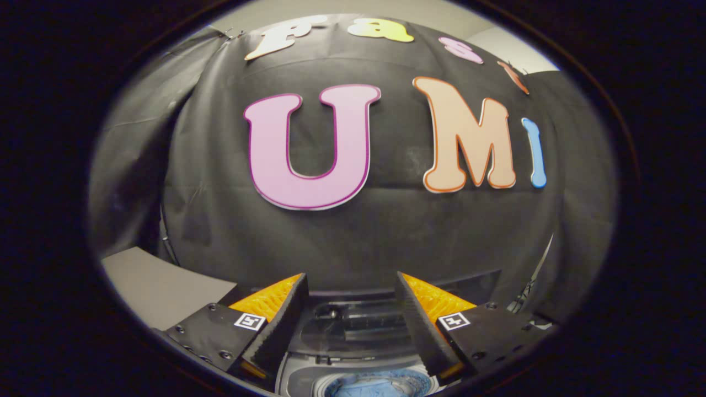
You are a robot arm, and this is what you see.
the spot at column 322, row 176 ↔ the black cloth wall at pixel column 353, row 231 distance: 145 mm
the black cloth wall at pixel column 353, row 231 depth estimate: 375 mm
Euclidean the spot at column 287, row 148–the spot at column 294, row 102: 133 mm
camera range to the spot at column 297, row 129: 347 mm
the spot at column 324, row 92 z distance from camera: 329 mm
